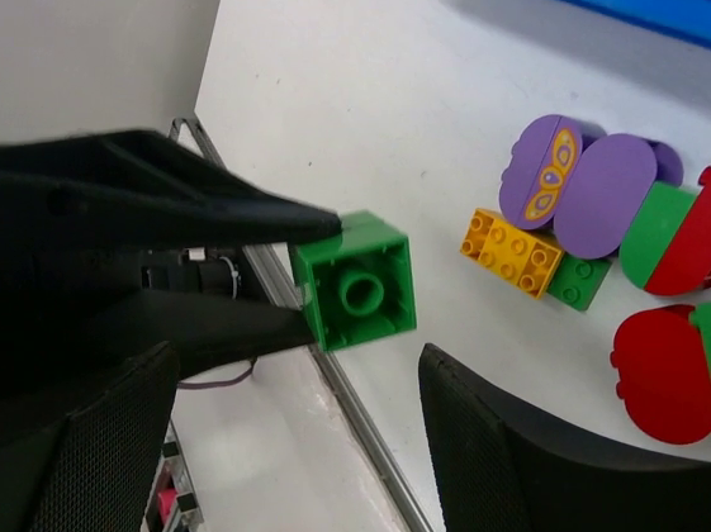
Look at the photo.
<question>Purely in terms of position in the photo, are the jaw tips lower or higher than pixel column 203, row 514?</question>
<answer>higher</answer>
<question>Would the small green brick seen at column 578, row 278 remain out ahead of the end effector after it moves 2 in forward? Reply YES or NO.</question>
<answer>YES</answer>
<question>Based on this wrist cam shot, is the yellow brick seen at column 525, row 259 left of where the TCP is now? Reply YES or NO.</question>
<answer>NO</answer>
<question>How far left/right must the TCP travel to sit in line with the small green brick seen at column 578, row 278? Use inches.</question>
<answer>6.1 in right</answer>
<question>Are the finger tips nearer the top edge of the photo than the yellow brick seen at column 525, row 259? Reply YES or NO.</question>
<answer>NO</answer>
